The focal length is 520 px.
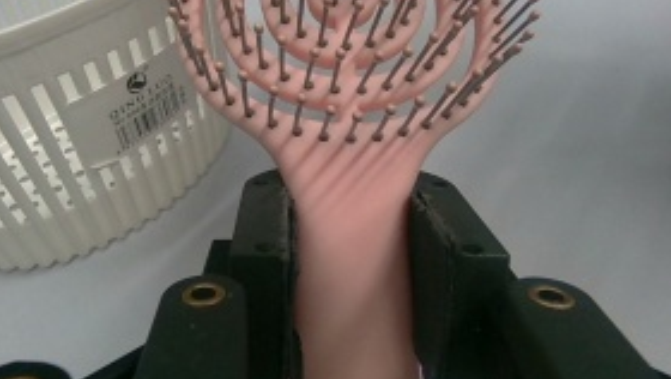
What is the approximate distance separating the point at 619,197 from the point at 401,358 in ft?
0.61

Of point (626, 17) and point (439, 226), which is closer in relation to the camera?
point (439, 226)

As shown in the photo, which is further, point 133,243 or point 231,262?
point 133,243

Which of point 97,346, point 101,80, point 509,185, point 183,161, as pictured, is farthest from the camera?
point 509,185

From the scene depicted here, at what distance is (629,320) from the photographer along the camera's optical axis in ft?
0.64

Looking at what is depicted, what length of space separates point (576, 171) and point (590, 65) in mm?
90

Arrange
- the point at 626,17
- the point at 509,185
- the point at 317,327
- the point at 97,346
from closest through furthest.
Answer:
the point at 317,327 → the point at 97,346 → the point at 509,185 → the point at 626,17

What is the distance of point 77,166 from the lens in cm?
18.4

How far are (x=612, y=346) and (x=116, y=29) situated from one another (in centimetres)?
14.8

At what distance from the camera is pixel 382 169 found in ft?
0.30

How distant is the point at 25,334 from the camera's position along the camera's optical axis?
183mm

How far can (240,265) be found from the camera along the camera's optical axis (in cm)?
7.5

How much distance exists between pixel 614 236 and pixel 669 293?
0.094 feet

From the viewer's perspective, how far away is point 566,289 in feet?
0.25

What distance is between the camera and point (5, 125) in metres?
0.14

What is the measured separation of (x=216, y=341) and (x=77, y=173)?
0.478ft

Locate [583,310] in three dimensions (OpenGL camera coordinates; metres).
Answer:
(0.032, -0.016, -0.070)

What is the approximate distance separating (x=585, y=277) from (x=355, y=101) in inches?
6.22

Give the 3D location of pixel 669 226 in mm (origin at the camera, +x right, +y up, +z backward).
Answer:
(138, -15, -225)

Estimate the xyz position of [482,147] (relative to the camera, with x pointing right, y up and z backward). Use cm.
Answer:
(7.0, 2.0, -25.5)

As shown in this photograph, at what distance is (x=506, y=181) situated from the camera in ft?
0.79

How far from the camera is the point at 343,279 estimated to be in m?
0.09

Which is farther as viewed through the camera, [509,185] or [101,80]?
[509,185]
